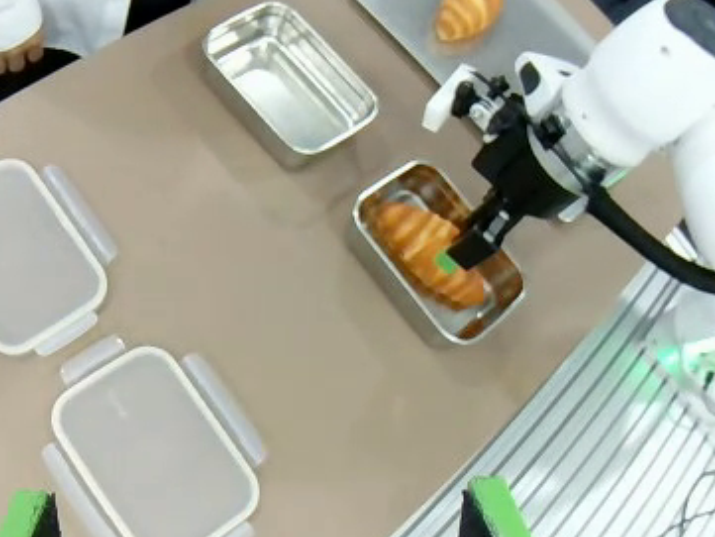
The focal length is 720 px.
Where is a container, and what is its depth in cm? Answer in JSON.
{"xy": [304, 104], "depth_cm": 79.7}
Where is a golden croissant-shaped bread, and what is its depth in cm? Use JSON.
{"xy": [470, 6], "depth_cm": 85.8}
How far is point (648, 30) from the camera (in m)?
0.425
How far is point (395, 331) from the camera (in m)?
0.731
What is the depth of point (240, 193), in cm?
74.4
